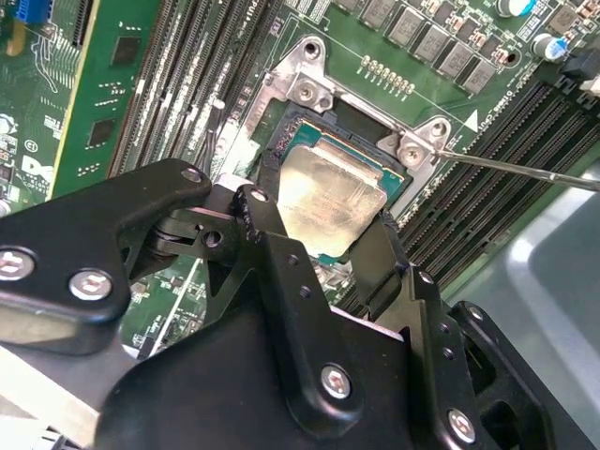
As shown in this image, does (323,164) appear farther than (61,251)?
Yes

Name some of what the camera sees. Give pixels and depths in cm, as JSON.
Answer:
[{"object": "cpu", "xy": [330, 192], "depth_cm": 14.2}]

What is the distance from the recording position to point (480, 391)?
0.098 m

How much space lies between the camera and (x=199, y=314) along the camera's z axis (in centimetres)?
20.1

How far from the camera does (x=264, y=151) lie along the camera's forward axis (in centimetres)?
14.3

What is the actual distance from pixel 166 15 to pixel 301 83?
1.95 inches

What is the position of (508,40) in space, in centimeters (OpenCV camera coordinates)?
(7.1, -6.2, 12.5)

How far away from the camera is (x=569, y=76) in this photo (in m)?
0.118

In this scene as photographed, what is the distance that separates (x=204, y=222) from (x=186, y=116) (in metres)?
0.059

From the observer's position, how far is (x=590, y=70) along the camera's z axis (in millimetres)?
113

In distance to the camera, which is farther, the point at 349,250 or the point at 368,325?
the point at 349,250

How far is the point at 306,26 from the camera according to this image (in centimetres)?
12.5

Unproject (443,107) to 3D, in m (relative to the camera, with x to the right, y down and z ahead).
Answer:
(0.054, -0.043, 0.137)

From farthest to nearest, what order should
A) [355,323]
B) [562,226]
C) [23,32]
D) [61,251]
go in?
[562,226] > [23,32] > [355,323] > [61,251]

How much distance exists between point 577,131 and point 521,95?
27 millimetres

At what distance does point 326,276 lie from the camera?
0.577ft

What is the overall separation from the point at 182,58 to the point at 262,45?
2.8 centimetres

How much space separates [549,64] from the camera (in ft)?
0.412
